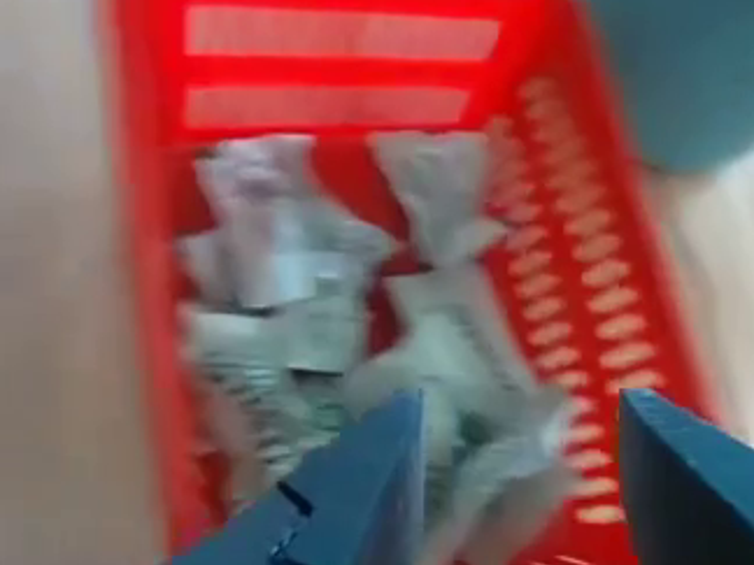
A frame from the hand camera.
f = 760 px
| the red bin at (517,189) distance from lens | 21cm |
